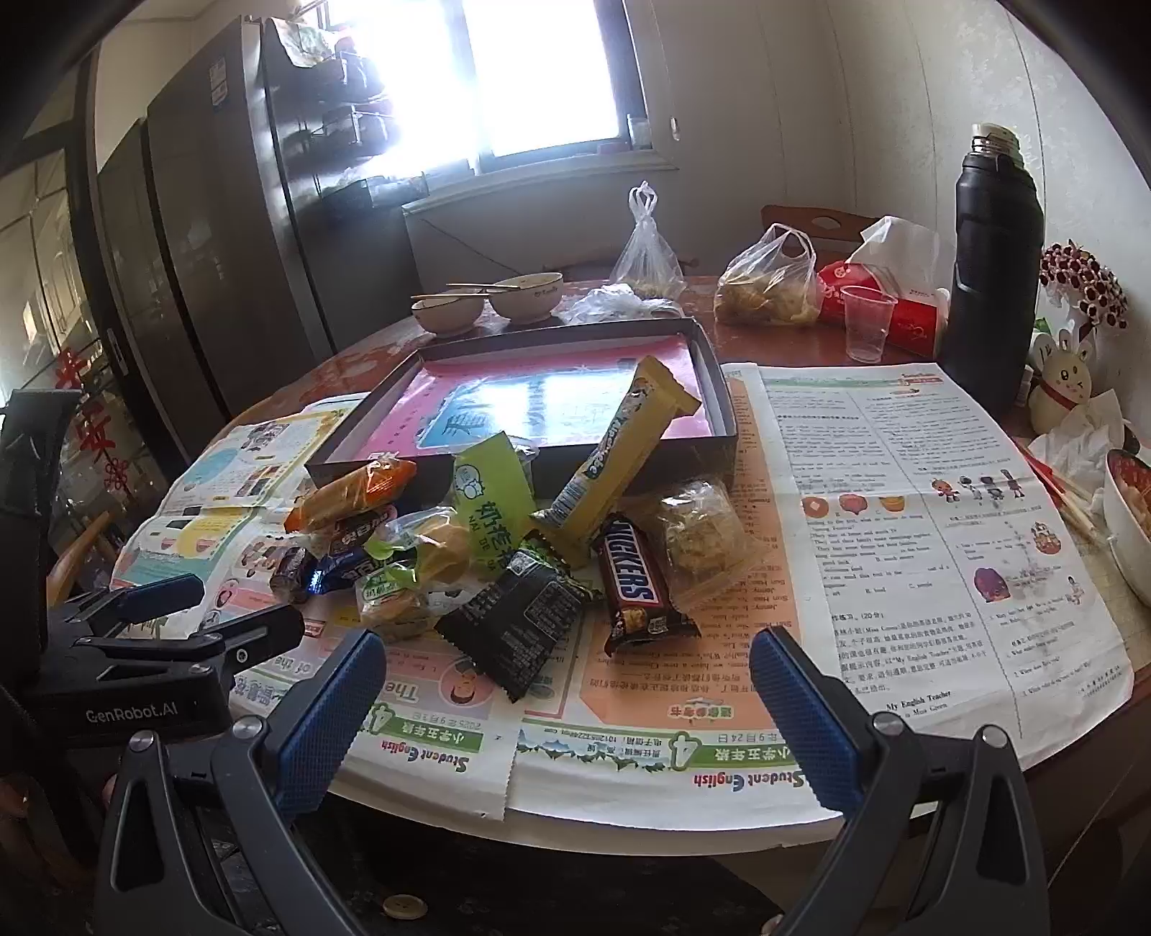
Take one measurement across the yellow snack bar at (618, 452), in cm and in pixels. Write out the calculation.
Real span ~ 10.8 cm
Endpoints: (552, 544), (673, 378)
Span in the image = sqrt((673 - 552)**2 + (544 - 378)**2) = 205 px
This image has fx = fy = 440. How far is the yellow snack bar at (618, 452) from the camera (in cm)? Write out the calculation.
Distance = focal length * real span / span in the image = 440 * 10.8 / 205 = 23.2 cm
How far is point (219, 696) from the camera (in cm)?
8.7
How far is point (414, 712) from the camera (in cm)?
17.5
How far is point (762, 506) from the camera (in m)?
0.24
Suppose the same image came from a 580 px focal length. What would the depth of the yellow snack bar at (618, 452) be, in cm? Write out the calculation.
Distance = focal length * real span / span in the image = 580 * 10.8 / 205 = 30.6 cm
